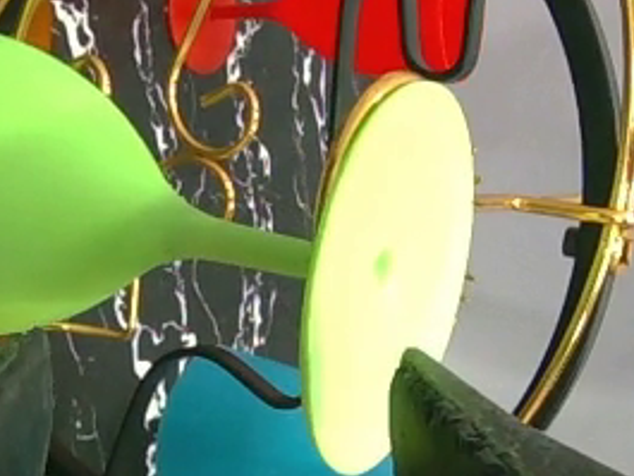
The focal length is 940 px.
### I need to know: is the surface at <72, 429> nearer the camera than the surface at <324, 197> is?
No.

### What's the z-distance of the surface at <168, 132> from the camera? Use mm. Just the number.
561

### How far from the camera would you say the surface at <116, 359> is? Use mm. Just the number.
535

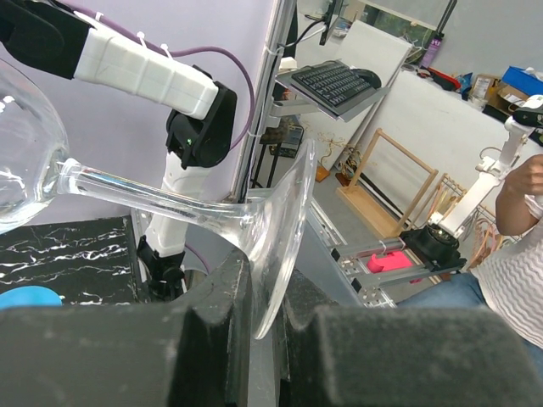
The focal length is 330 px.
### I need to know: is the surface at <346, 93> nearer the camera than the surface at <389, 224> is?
Yes.

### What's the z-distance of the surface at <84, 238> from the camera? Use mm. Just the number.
773

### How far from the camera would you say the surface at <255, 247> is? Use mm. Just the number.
125

